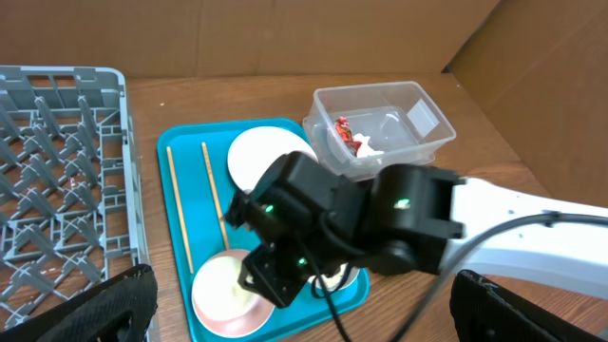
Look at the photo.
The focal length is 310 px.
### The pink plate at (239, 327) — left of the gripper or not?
yes

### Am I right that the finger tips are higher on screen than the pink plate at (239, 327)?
yes

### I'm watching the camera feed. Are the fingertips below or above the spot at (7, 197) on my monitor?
below

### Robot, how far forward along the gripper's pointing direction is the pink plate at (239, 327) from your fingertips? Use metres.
0.215 metres

